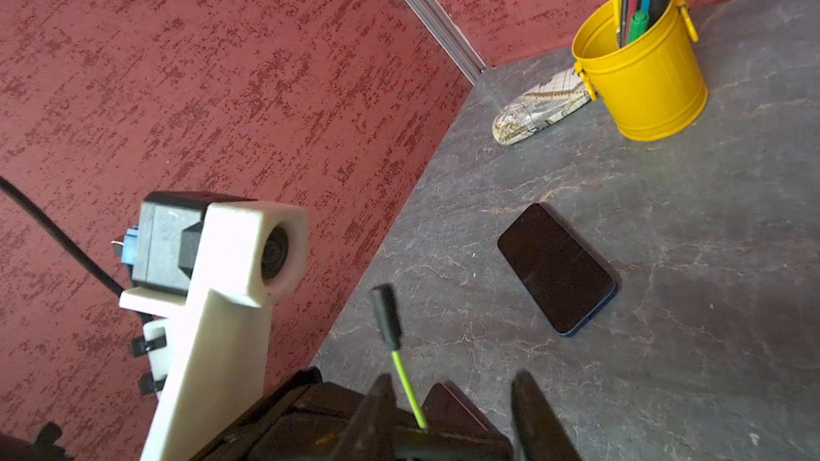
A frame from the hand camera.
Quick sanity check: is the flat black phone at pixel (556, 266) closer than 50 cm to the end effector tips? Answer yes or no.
Yes.
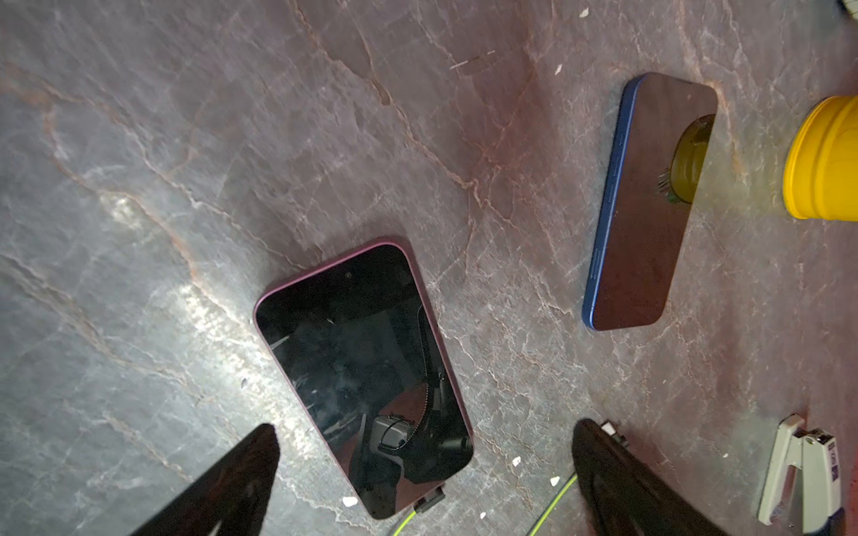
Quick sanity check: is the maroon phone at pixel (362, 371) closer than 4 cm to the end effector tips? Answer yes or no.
No.
